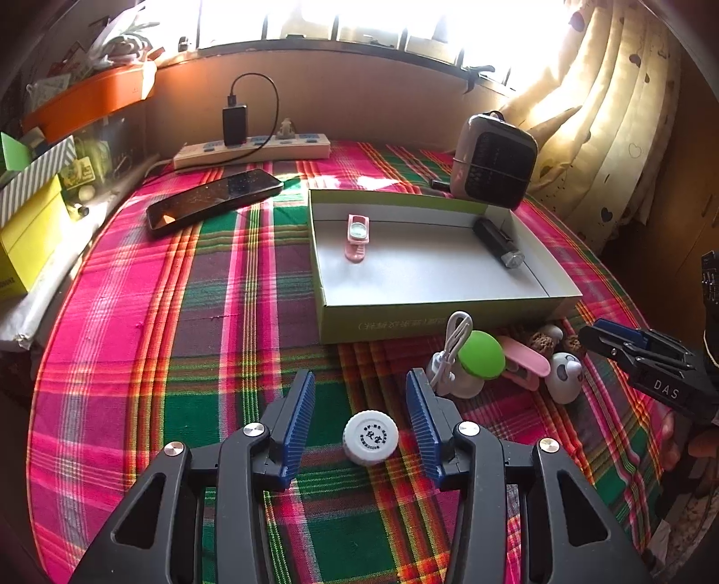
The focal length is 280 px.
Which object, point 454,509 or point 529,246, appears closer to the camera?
point 454,509

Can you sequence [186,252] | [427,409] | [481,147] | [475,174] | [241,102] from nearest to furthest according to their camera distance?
[427,409] → [186,252] → [481,147] → [475,174] → [241,102]

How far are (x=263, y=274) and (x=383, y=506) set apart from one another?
0.180 meters

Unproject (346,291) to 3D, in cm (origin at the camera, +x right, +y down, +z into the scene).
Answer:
(-1.0, -1.0, 20.3)

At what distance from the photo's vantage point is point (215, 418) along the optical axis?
0.426ft

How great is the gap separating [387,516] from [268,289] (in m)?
0.168

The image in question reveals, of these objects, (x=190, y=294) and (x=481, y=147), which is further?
(x=481, y=147)

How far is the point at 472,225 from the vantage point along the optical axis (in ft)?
0.979

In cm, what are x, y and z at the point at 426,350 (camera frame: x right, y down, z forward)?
(4.5, 3.0, 18.1)

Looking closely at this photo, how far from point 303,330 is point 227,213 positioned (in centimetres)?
17.2

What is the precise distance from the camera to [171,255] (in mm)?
207

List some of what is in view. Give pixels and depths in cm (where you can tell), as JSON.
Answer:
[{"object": "white bottle cap", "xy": [371, 437], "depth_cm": 12.1}, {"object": "small heater", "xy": [494, 160], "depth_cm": 29.4}, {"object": "white cable", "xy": [454, 337]}, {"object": "black flashlight", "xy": [497, 243], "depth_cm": 26.4}, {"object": "shallow green box", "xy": [432, 317], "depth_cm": 16.9}, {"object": "phone", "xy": [214, 200], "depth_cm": 25.4}]

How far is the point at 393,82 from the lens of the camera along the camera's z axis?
430 mm

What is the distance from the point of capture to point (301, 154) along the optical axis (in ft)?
1.244

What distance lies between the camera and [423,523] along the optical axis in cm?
10.8

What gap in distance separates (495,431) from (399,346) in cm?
8.6

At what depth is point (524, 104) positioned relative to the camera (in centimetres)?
40.9

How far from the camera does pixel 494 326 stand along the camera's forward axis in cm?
19.9
